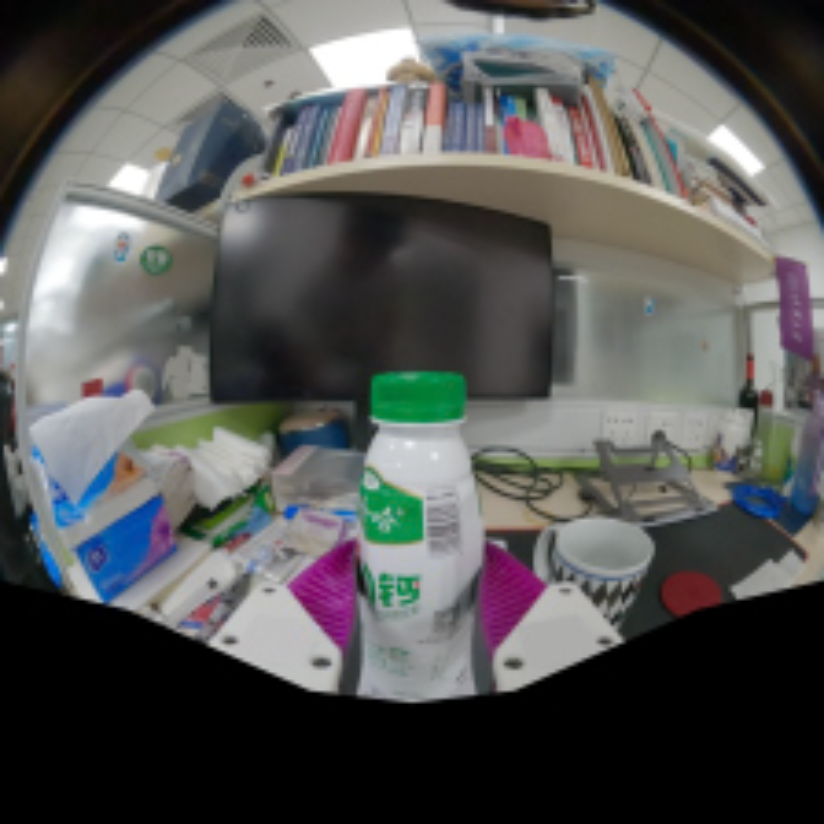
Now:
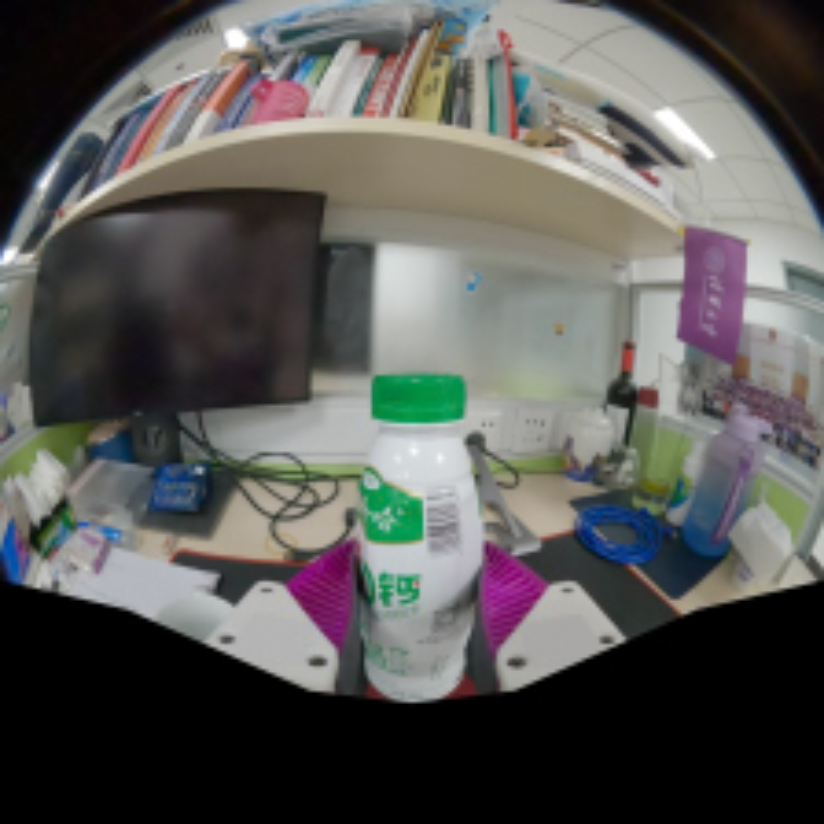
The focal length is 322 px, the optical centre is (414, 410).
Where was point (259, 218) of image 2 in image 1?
[503, 238]
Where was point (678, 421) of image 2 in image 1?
[785, 416]
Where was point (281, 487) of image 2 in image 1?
[514, 477]
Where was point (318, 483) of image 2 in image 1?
[545, 474]
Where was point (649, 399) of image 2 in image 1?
[767, 400]
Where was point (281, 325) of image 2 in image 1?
[530, 331]
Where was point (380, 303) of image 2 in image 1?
[590, 320]
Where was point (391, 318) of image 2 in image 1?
[598, 333]
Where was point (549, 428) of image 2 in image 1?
[705, 428]
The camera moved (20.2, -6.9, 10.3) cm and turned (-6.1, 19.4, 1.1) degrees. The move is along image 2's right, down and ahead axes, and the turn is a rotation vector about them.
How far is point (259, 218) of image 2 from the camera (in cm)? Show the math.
Same point in image 1: (503, 238)
Lens distortion: too large to triangulate
Depth by eye ≈ 35.3 cm
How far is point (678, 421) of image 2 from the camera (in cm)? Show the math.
Same point in image 1: (785, 416)
Lens distortion: too large to triangulate
Depth by eye ≈ 41.0 cm
